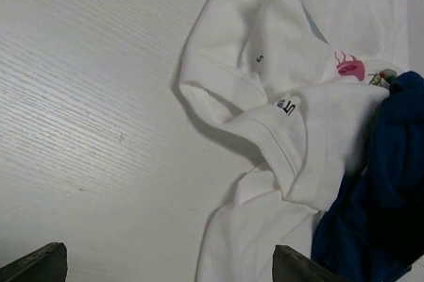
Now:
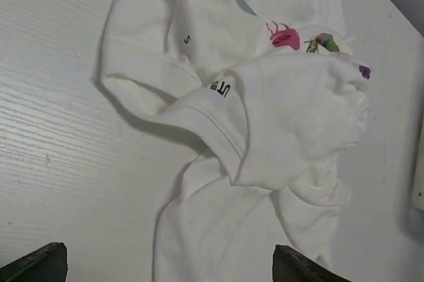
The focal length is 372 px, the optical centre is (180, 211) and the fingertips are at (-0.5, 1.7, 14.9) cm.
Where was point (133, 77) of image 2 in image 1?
[206, 86]
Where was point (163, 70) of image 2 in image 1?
[234, 83]
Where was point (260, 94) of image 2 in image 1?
[321, 118]
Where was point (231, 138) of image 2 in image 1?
[289, 155]
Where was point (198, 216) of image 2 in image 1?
[247, 224]
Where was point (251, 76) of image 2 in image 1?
[316, 100]
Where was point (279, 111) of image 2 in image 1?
[338, 136]
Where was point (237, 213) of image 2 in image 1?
[283, 227]
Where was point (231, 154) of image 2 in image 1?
[286, 170]
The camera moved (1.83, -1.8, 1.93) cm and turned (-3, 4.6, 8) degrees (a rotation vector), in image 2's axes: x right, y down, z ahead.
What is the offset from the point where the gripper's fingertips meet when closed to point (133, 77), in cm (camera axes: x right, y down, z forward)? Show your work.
Same point in image 1: (206, 86)
Lens distortion: small
Without the rotation = (206, 86) rotated by (3, -4.6, -8) degrees = (157, 64)
Shift in x = 157 - 133 = 24 px
Pixels from centre = 157 - 180 = -23 px
Depth = (focal length * move right - pixels from centre * move ahead) / shift = (372 * 1.83 - (-23) * 1.93) / 24 = (680.76 - (-44.39)) / 24 = 725.15 / 24 = 30.2 cm
Right of the camera = (x - centre x) * depth / focal length = (133 - 180) * 30.2 / 372 = -3.8 cm
Down from the camera = (y - centre y) * depth / focal length = (77 - 211) * 30.2 / 372 = -10.9 cm
Offset = (right, down, depth) - fingertips = (-3.8, -10.9, 30.2) - (-0.5, 1.7, 14.9) = (-3.3, -12.6, 15.3) cm
If I closed now, would that point be between the fingertips? no
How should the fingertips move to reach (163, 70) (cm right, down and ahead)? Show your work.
Same point in image 1: (234, 83)
Lens distortion: small
Without the rotation = (234, 83) rotated by (3, -4.6, -8) degrees = (185, 57)
Shift in x = 185 - 163 = 22 px
Pixels from centre = 185 - 180 = 5 px
Depth = (focal length * move right - pixels from centre * move ahead) / shift = (372 * 1.83 - 5 * 1.93) / 22 = (680.76 - 9.65) / 22 = 671.11 / 22 = 30.5 cm
Right of the camera = (x - centre x) * depth / focal length = (163 - 180) * 30.5 / 372 = -1.4 cm
Down from the camera = (y - centre y) * depth / focal length = (70 - 211) * 30.5 / 372 = -11.6 cm
Offset = (right, down, depth) - fingertips = (-1.4, -11.6, 30.5) - (-0.5, 1.7, 14.9) = (-0.9, -13.3, 15.6) cm
If I closed now, would that point be between the fingertips? no
